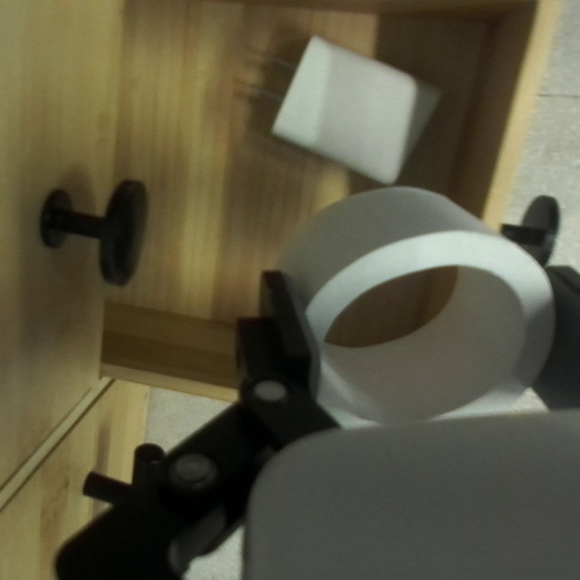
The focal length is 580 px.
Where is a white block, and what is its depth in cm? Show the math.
Position in the image: (348, 112)
Edges: (290, 82), (418, 139)
Apparent size = √((418 - 290)² + (139 - 82)²) = 140 px
Real size ≈ 5.3 cm
Depth = focal length × real size / apparent size = 580 × 5.3 / 140 = 22.0 cm
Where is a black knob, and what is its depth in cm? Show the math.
Position in the image: (123, 231)
Edges: (40, 222), (143, 235)
Apparent size = √((143 - 40)² + (235 - 222)²) = 104 px
Real size ≈ 2.9 cm
Depth = focal length × real size / apparent size = 580 × 2.9 / 104 = 16.2 cm
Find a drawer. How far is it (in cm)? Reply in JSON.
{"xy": [521, 107], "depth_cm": 17.2}
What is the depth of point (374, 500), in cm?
7.2
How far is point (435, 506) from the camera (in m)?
0.07
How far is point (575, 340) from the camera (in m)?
0.14
